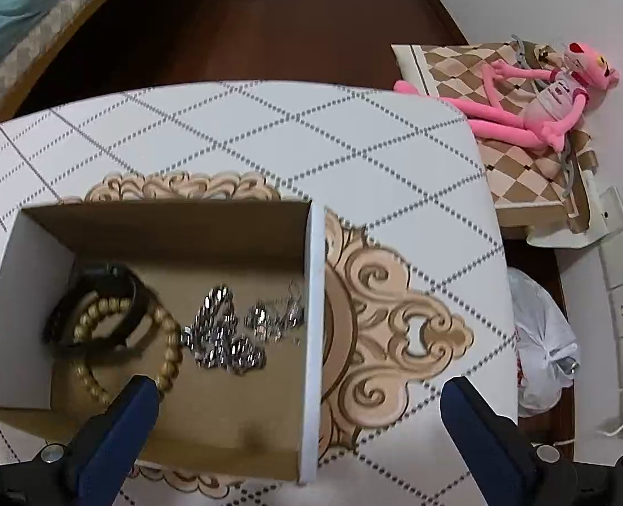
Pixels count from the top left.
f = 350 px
(1) the camera and the surface at (388, 367) more than 300 millimeters apart? Reply YES or NO.
Solution: NO
(2) Find the depth of the surface at (386, 444). I need it in mm. Roughly is fine. Just the number.
Solution: 174
(3) Judge whether the surface at (422, 221) lies more than 100 millimeters away from the camera. Reply YES or NO.
Solution: YES
(4) Is the surface at (256, 498) in front of the surface at (156, 21), as seen from the camera? Reply YES or NO.
Solution: YES
(5) How far is the surface at (592, 263) from where the picture was taken, in mm? Roughly is fine. Just the number.
Solution: 512
(6) Quick one: depth of the surface at (29, 446), in mm? Roughly is fine. Just the number.
Solution: 153
